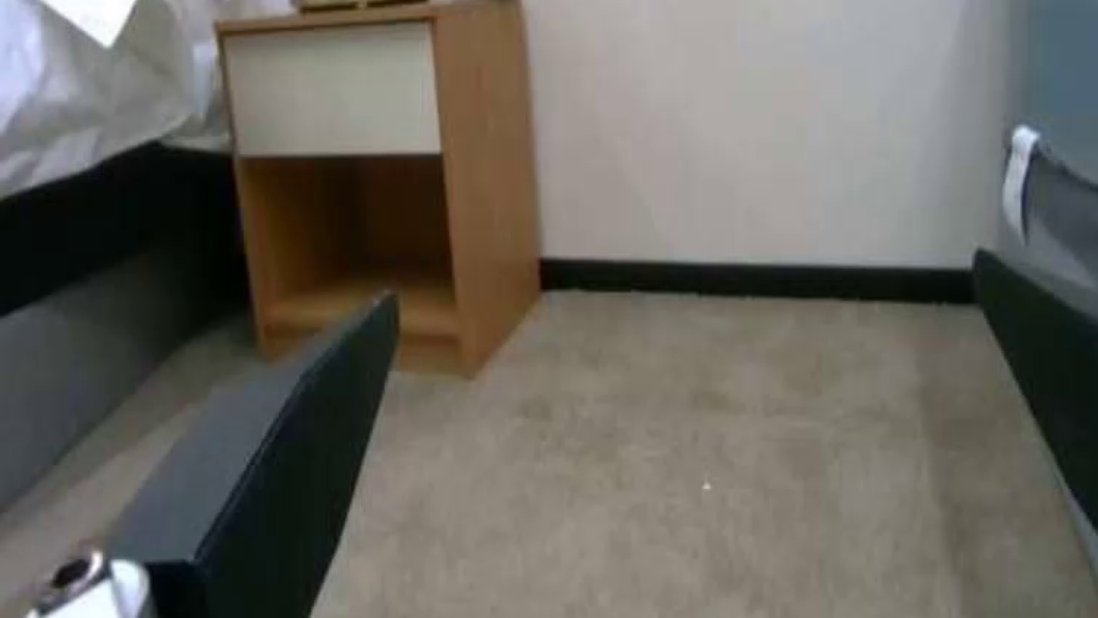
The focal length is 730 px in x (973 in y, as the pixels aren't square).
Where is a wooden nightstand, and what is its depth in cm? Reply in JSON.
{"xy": [379, 121], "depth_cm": 107.6}
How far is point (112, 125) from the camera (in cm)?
96.2
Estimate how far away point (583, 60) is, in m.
1.333
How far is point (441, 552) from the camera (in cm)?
79.9
